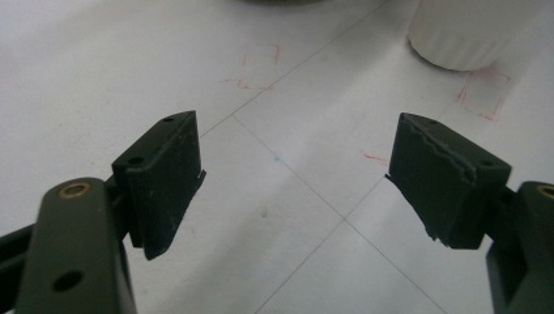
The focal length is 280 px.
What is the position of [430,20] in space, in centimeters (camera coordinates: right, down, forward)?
(9.7, -8.6, 17.8)

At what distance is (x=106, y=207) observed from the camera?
68 millimetres

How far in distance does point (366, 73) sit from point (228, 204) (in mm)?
129

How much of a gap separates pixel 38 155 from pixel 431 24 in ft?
0.828

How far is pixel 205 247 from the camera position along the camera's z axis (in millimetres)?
141

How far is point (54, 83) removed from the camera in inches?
7.53

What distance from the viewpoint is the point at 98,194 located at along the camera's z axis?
7.1 cm

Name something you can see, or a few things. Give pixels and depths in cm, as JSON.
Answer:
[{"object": "cup", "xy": [465, 33], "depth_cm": 16.7}]

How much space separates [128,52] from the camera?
8.08 inches

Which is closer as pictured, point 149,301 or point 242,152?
point 149,301

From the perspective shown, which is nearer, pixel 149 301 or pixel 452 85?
pixel 149 301

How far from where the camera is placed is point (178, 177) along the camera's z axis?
0.092 m

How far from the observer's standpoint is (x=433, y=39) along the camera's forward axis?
182mm

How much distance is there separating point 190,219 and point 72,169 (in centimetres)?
7.7

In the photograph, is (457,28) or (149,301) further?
(457,28)

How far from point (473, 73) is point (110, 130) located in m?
0.243

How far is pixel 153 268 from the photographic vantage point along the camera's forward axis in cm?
13.6

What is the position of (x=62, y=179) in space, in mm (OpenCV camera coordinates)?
(-121, 13, 158)
